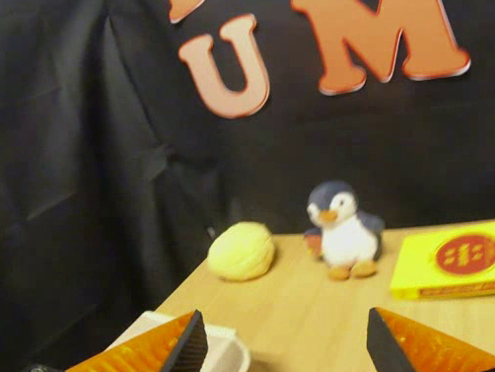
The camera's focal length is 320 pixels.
If the plush penguin located at column 345, row 240 were pushed sideways toward the image's middle, would it go right or left? Answer in JSON.
Answer: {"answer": "left"}
Is it wrong to say the yellow ball located at column 240, row 255 isn't to the right of the plush penguin located at column 345, row 240? Answer in JSON.
Answer: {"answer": "no"}
